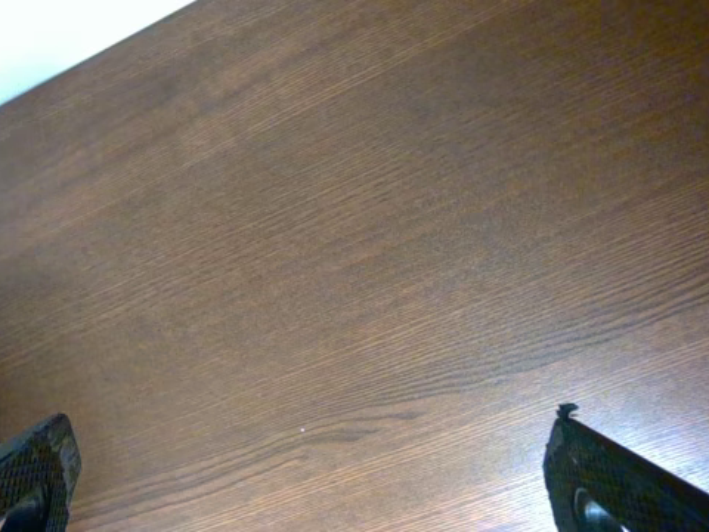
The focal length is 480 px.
How distant is the point at (x=393, y=438) from the point at (x=340, y=52)? Give it in cm. -> 33.3 centimetres
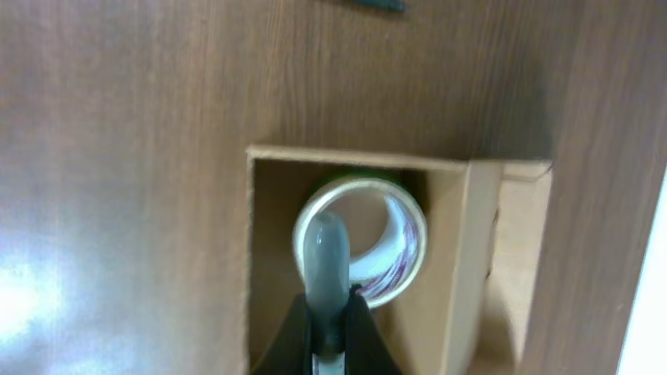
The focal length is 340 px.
How distant is the point at (x=595, y=214) from the point at (x=260, y=303)? Give it in cm. -> 35.9 centimetres
